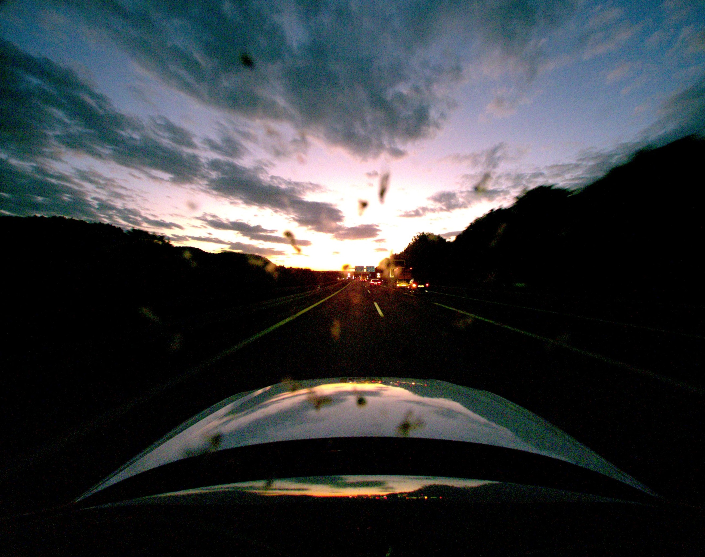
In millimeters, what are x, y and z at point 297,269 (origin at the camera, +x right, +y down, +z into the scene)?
(-4657, -546, 20636)

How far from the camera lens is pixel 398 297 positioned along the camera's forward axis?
22.0 metres

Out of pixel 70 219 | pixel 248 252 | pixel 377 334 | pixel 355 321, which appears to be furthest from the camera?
pixel 70 219

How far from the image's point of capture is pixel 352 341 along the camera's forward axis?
6.62 m

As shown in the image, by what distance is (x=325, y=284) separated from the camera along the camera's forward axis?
27813 millimetres

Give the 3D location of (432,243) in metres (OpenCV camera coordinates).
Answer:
(19.87, -8.79, 69.81)

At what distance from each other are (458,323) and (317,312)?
6343 mm

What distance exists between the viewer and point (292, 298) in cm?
1430

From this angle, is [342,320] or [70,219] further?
[70,219]

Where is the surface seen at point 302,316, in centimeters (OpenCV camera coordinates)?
(-229, 164, 1098)

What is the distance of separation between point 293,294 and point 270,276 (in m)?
1.70

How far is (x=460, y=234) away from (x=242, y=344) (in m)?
55.7

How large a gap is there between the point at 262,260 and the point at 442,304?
10106 millimetres

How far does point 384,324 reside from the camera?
896 cm

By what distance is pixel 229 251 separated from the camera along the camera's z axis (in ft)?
35.7

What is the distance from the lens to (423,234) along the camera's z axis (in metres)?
77.1

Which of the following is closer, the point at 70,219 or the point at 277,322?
the point at 277,322

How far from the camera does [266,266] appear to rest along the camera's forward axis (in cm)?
1192

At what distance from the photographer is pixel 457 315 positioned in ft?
35.0

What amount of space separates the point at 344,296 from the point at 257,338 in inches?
665

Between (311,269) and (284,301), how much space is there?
9.87 m

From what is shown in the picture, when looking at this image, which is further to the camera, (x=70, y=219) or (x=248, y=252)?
(x=70, y=219)

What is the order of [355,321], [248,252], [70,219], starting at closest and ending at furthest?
[355,321]
[248,252]
[70,219]
